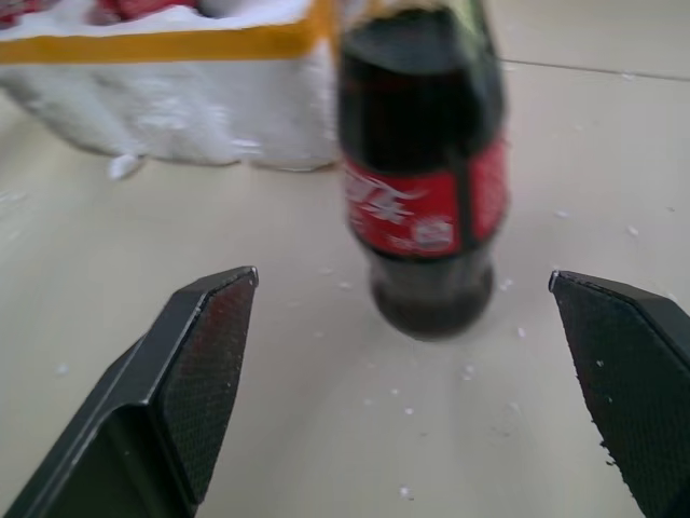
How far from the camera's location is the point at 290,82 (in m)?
0.200

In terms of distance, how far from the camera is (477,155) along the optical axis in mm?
120

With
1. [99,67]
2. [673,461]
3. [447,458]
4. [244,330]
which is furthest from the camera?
[99,67]

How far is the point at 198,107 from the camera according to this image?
0.235 m

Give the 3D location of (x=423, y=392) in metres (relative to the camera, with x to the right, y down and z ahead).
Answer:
(0.037, 0.060, 0.189)

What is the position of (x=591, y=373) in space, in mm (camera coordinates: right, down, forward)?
(51, 23, 85)

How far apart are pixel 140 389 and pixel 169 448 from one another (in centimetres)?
1.0

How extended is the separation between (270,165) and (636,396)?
0.764 feet

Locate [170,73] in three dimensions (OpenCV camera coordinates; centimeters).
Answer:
(-8.7, -9.4, 21.7)

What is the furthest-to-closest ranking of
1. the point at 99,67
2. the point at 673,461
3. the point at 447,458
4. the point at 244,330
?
the point at 99,67 > the point at 447,458 > the point at 244,330 > the point at 673,461

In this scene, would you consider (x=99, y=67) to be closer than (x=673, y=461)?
No

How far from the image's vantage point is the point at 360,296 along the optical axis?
22.1 cm

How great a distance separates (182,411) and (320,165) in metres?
0.213

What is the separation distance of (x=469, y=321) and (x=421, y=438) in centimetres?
5.7

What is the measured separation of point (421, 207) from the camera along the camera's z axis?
12.7 cm

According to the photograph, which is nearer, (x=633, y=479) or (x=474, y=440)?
(x=633, y=479)

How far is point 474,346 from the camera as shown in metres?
0.195

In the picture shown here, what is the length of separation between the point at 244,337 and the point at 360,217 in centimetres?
6.3

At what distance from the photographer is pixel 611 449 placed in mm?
77

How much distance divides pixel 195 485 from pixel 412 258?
0.321 ft

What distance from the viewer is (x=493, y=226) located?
14.6 cm

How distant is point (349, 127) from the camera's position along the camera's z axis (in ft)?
0.395

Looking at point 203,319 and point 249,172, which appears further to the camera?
point 249,172
